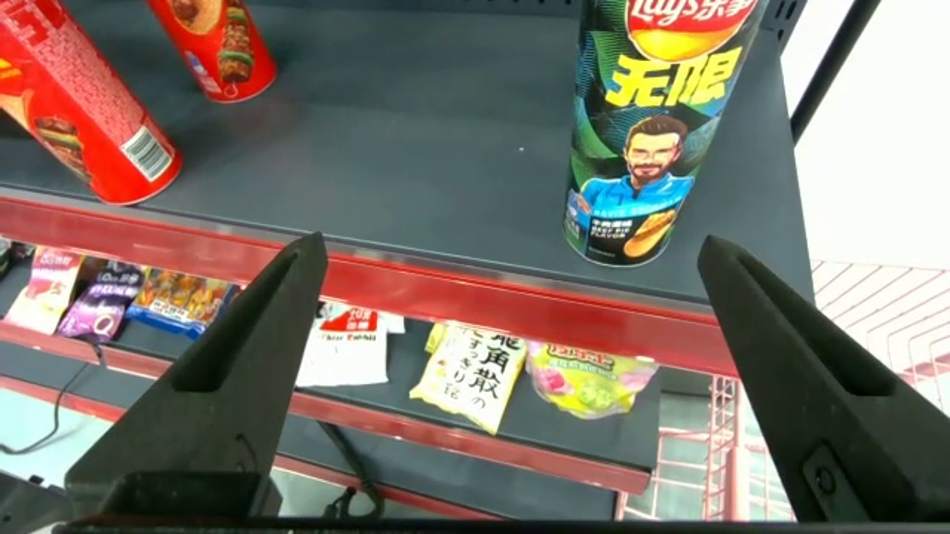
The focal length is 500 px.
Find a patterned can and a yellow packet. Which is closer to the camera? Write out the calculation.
Patterned can: at (210, 27), depth ≈ 38.5 cm
Yellow packet: at (585, 380), depth ≈ 60.0 cm
Depths: 38.5 < 60.0
Closer to the camera: patterned can
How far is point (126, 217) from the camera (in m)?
0.369
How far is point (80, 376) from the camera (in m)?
1.254
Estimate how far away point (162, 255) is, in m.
0.379
